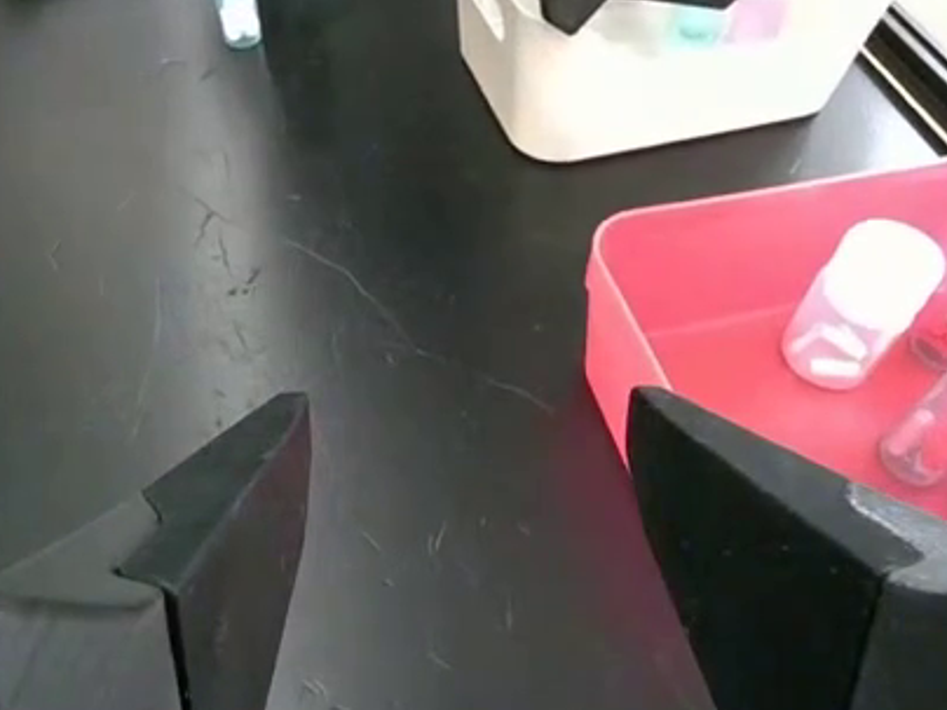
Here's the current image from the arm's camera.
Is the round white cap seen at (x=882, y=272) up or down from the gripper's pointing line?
Down.

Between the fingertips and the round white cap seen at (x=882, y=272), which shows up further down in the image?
The fingertips.

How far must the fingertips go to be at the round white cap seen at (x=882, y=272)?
8 in.

